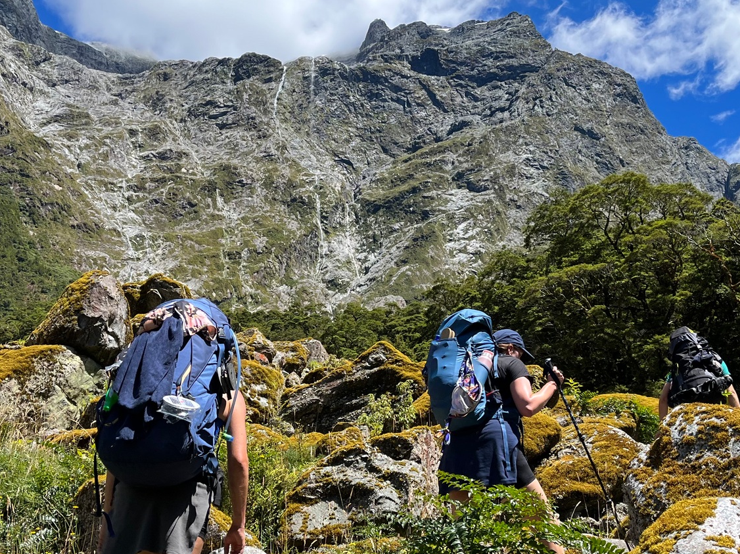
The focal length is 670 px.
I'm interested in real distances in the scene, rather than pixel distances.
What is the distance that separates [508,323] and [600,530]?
29544 mm

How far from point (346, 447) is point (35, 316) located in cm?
6119

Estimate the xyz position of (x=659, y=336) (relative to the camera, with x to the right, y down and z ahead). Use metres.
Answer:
(11.16, 2.33, 25.20)

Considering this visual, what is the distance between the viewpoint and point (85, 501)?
17.8ft

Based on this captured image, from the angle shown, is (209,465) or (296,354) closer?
(209,465)

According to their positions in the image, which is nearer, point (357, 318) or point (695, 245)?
point (695, 245)

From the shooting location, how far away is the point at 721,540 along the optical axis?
113 inches

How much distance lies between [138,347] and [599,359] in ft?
89.0

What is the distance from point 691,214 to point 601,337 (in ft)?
22.6

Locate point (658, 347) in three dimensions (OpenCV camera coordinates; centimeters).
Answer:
(1075, 266, 2429)

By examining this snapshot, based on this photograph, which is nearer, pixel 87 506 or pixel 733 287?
pixel 87 506

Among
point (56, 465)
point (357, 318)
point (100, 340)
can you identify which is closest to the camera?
point (56, 465)

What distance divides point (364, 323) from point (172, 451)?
58.8 m

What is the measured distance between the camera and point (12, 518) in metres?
5.80

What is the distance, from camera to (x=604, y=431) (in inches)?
286

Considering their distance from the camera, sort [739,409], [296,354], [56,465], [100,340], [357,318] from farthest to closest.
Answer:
[357,318] > [296,354] > [100,340] > [56,465] > [739,409]

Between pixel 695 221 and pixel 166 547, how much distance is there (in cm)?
2825

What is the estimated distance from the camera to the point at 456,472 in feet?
14.1

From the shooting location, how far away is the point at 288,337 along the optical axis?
2702 inches

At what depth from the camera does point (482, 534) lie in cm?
297

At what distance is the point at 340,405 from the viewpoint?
438 inches

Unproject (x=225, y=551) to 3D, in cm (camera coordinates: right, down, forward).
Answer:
(-77, 147, 349)

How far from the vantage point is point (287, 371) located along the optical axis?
55.4 ft
